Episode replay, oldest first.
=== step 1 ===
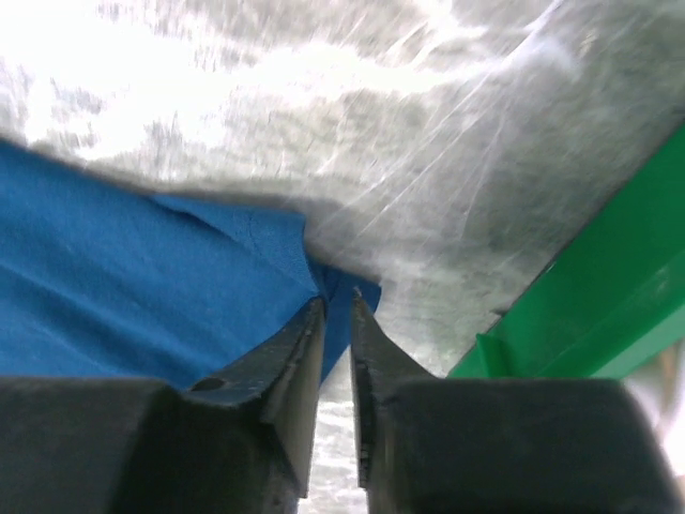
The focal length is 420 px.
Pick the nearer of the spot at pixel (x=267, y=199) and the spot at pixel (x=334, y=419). the spot at pixel (x=267, y=199)
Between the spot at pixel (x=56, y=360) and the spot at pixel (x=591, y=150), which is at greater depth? the spot at pixel (x=56, y=360)
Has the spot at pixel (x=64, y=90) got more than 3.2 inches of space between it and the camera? yep
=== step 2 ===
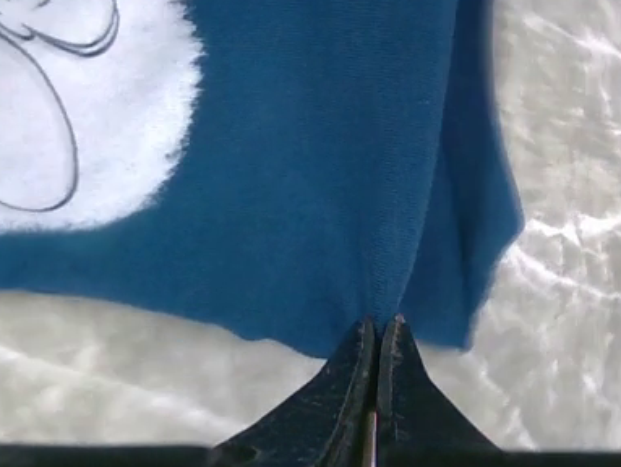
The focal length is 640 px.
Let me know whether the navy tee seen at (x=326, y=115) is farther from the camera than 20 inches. nope
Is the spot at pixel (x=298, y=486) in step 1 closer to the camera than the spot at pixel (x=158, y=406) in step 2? yep
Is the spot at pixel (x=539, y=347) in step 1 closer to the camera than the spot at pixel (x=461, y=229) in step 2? yep
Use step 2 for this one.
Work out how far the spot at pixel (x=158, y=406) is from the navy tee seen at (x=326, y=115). 5.0 inches
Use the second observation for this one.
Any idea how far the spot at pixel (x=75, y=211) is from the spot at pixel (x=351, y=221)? 3.7 inches
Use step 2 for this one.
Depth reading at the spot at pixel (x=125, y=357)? 9.6 inches
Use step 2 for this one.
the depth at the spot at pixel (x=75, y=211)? 9.0 inches
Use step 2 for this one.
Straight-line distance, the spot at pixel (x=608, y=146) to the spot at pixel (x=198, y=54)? 6.0 inches
